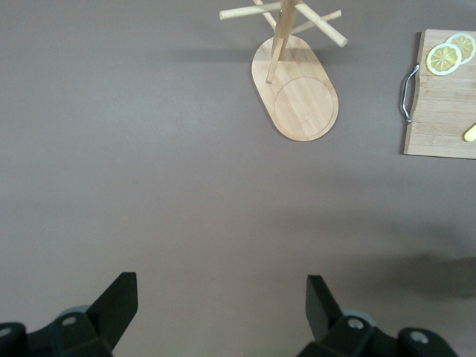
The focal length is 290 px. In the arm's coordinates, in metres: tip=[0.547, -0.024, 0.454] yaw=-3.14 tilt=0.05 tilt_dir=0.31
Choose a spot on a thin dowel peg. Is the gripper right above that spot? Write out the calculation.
Thin dowel peg: at (236, 14)
Spot straight below the gripper: (246, 188)
Gap right in the picture ≈ -0.003 m
Gap up in the picture ≈ 0.256 m
Picture right, in the arm's axes = (cos(yaw), sin(yaw)) = (cos(-3.14), sin(-3.14)) = (-1.000, -0.002)
Picture up, in the arm's axes = (-sin(yaw), cos(yaw)) = (0.002, -1.000)
Move = gap right × picture right + gap up × picture up = -0.003 × (-1.000, -0.002) + 0.256 × (0.002, -1.000) = (0.004, -0.256) m
Target = tip + move = (0.547, -0.024) + (0.004, -0.256) = (0.551, -0.280) m
Distance to move = √(0.004² + (-0.256)²) = 0.256 m
Lined up (within 0.02 m)? 0.256 ≥ 0.02, so no
